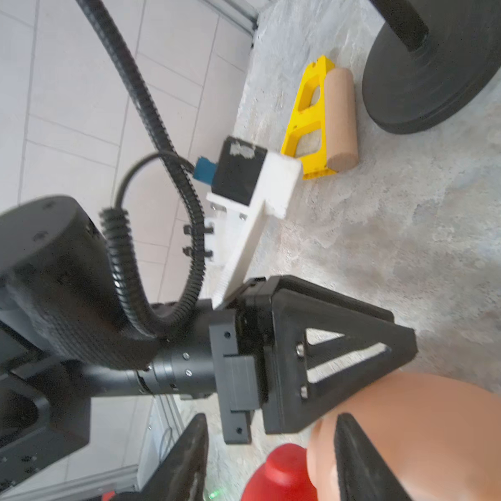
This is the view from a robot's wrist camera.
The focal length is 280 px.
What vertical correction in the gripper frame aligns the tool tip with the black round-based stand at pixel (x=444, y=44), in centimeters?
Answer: up: 13.1
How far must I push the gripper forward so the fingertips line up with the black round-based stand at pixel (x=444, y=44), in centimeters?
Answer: 19.3
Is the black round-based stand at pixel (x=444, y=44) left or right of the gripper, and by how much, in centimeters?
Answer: right: 12.6
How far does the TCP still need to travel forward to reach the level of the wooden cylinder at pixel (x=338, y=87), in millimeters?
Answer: 262
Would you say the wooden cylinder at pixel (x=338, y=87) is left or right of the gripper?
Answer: right
